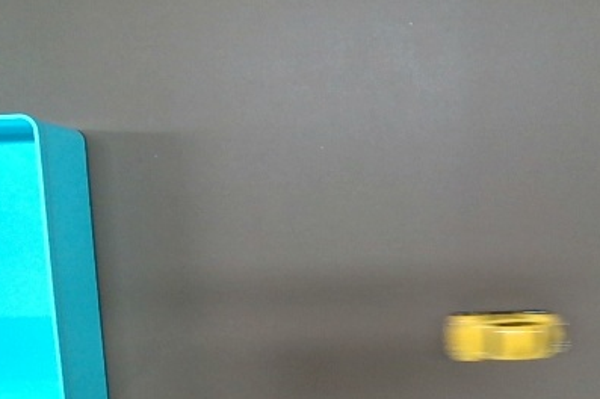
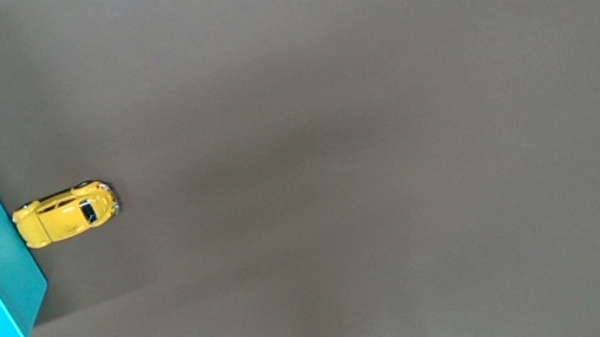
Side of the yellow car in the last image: left.
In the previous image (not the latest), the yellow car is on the right.
